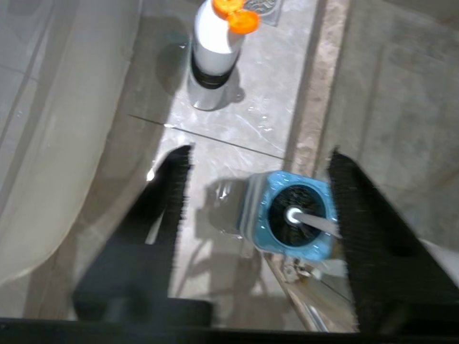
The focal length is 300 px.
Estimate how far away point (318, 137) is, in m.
0.55
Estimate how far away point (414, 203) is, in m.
0.59
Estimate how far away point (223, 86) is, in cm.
44.9
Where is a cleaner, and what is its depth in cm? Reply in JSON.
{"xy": [225, 22], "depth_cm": 30.8}
